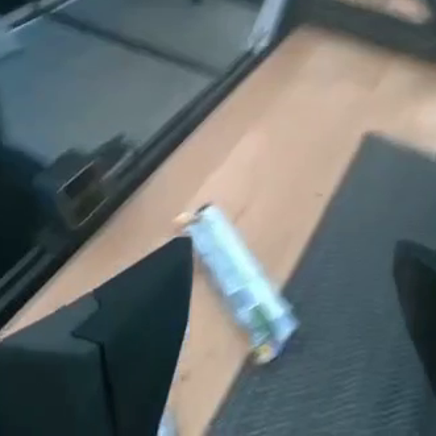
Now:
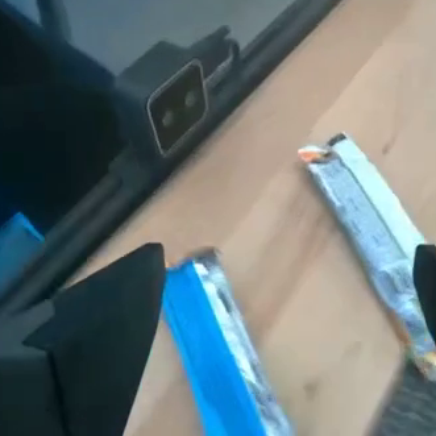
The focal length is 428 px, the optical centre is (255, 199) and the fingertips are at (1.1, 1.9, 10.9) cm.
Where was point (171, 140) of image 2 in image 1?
[81, 217]
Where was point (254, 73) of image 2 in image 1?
[149, 162]
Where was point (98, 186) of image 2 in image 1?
[28, 253]
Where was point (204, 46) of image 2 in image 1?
[103, 151]
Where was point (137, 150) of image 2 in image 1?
[56, 226]
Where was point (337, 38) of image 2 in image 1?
[213, 134]
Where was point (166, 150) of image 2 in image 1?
[77, 225]
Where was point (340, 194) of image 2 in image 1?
[204, 244]
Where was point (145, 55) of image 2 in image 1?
[58, 160]
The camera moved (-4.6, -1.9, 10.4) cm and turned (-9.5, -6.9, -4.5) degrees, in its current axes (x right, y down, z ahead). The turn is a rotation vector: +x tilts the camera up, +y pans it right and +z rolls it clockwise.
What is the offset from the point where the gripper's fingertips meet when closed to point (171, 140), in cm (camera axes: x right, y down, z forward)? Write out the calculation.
In image 1: (81, 217)
Lens distortion: small
Without the rotation = (81, 217) rotated by (9.5, 6.9, 4.5) degrees = (139, 135)
Parallax in x = 139 - 171 = -32 px
Pixels from centre = 139 - 255 = -116 px
Depth = (focal length * move right - pixels from centre * move ahead) / parallax = (428 * (-4.6) - (-116) * 10.4) / (-32) = (-1968.8 - (-1206.4)) / (-32) = -762.4 / (-32) = 23.8 cm
Right of the camera = (x - centre x) * depth / focal length = (171 - 255) * 23.8 / 428 = -4.7 cm
Down from the camera = (y - centre y) * depth / focal length = (140 - 199) * 23.8 / 428 = -3.3 cm
From the fingertips = (right, down, depth) - fingertips = (-4.7, -3.3, 23.8) - (1.1, 1.9, 10.9) = (-5.8, -5.2, 12.9) cm
Between the fingers? no
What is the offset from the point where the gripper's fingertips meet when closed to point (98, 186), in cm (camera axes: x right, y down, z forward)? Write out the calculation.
In image 1: (28, 253)
Lens distortion: small
Without the rotation = (28, 253) rotated by (9.5, 6.9, 4.5) degrees = (91, 166)
Parallax in y = 166 - 186 = -20 px
Pixels from centre = 166 - 199 = -33 px
Depth = (focal length * move down - pixels from centre * move ahead) / parallax = (428 * (-1.9) - (-33) * 10.4) / (-20) = (-813.2 - (-343.2)) / (-20) = -470 / (-20) = 23.5 cm
Right of the camera = (x - centre x) * depth / focal length = (98 - 255) * 23.5 / 428 = -8.6 cm
Down from the camera = (y - centre y) * depth / focal length = (186 - 199) * 23.5 / 428 = -0.7 cm
From the fingertips = (right, down, depth) - fingertips = (-8.6, -0.7, 23.5) - (1.1, 1.9, 10.9) = (-9.7, -2.6, 12.6) cm
Between the fingers? no
